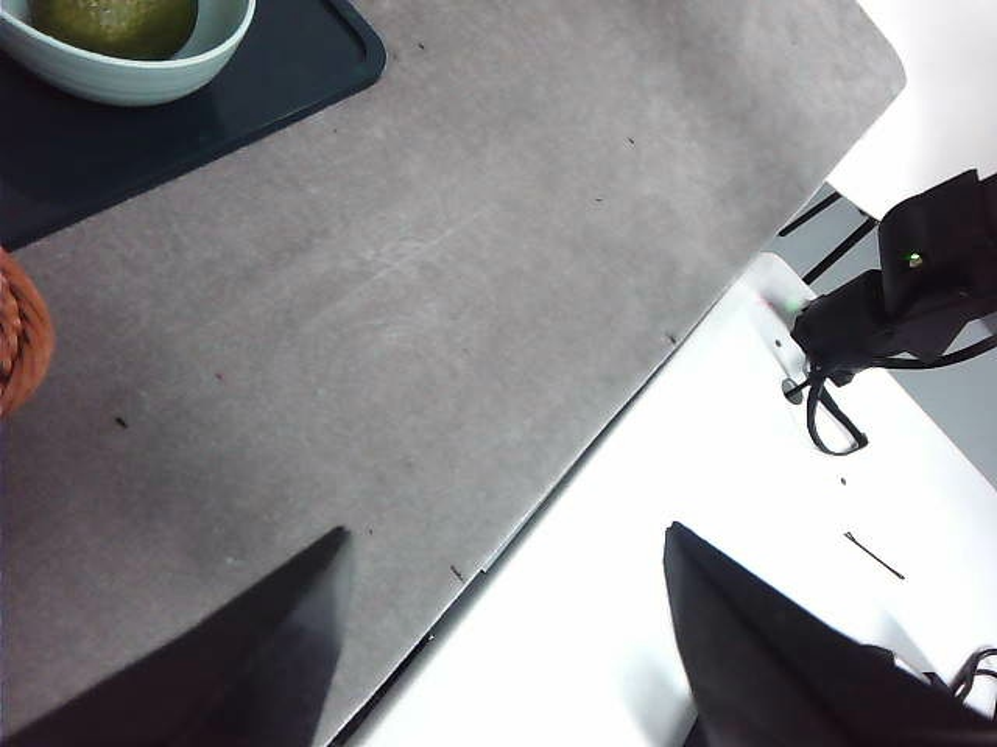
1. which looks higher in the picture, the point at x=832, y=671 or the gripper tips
In the picture, the gripper tips appear higher than the point at x=832, y=671.
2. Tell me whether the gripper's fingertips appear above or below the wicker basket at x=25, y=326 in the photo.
The gripper's fingertips appear below the wicker basket at x=25, y=326 in the photo.
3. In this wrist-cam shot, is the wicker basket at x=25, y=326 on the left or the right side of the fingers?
Left.
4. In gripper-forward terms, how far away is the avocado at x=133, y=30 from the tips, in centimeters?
25.7 centimeters ahead.
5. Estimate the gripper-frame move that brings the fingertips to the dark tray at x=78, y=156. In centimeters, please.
Move 19.5 centimeters to the left, 5.1 centimeters up and 22.8 centimeters forward.
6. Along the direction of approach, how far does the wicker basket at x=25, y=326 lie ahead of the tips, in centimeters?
About 11.6 centimeters.
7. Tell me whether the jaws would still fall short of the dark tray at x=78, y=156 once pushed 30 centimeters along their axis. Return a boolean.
false
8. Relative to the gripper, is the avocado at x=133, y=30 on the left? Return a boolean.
true
